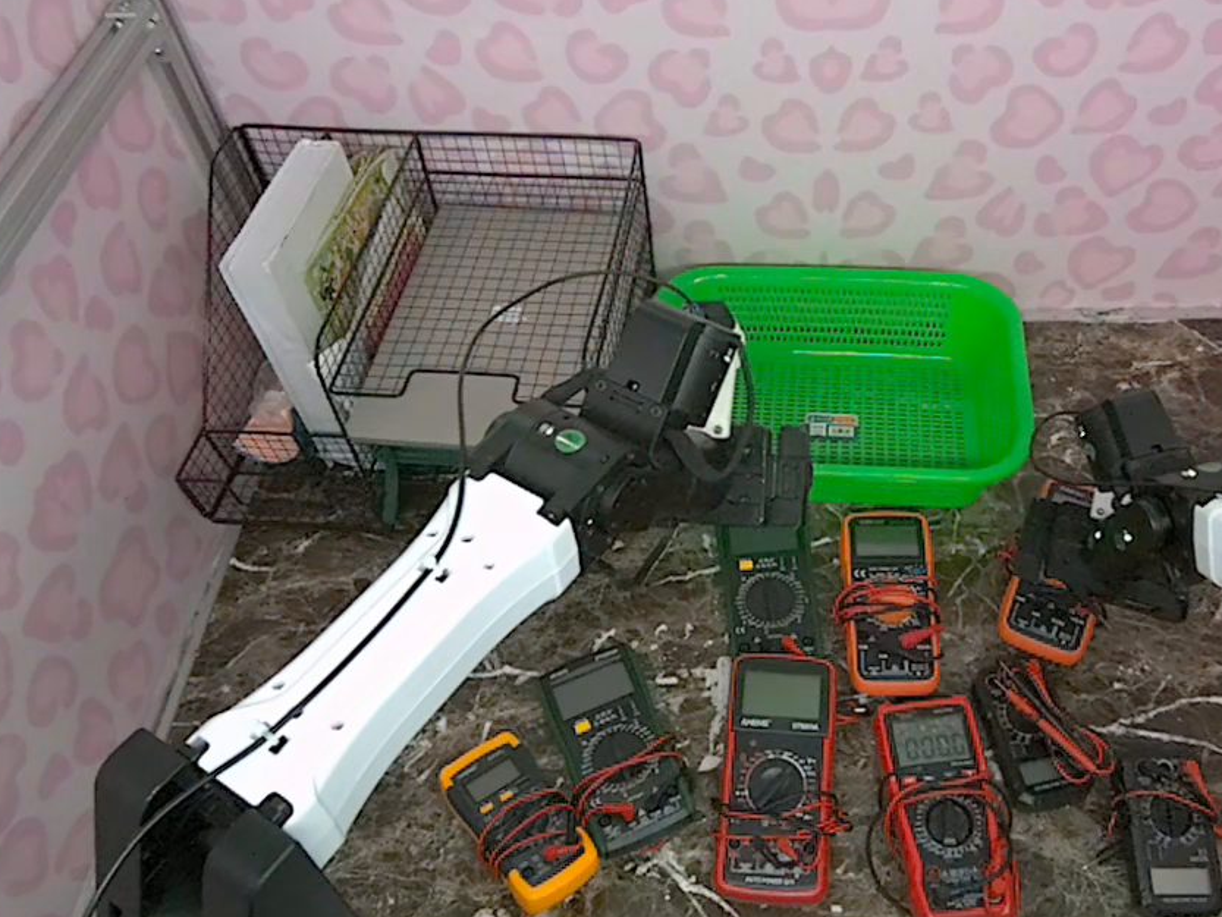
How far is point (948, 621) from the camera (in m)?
0.99
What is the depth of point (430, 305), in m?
1.09
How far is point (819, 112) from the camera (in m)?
1.08
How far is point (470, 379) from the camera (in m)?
0.91
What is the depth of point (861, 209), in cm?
115.9
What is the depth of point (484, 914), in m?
0.84
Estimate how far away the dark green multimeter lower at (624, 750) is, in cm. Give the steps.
Endpoints: (568, 766), (680, 735)
Actual size: about 9.2 cm
Size in the image = sqrt((680 - 568)^2 + (766 - 735)^2) = 116 px
Focal length: about 1100 px
Depth = focal length * actual size / size in the image = 1100 * 9.2 / 116 = 87.2 cm
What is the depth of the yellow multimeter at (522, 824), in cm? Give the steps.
Endpoints: (470, 751), (573, 898)
Actual size: about 14.6 cm
Size in the image = sqrt((573 - 470)^2 + (898 - 751)^2) = 179 px
Depth = focal length * actual size / size in the image = 1100 * 14.6 / 179 = 89.7 cm
